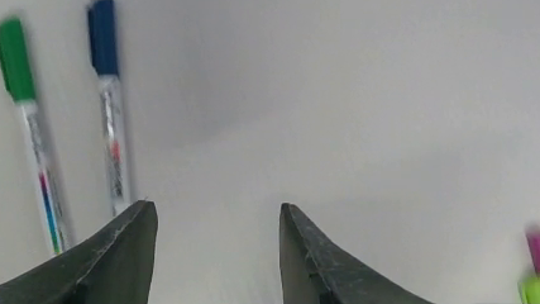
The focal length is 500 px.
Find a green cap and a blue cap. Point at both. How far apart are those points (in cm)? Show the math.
Green cap: at (9, 37), depth ≈ 24.0 cm
Blue cap: at (103, 8), depth ≈ 25.1 cm
Offset in the image plane ≈ 4.6 cm
Depth offset = 25.1 − 24.0 = 1.1 cm
Distance = √(offset in the image plane² + depth offset²) = √(4.6² + 1.1²) = 4.7 cm
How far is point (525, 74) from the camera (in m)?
0.311
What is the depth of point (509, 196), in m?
0.307
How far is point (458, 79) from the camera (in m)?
0.300
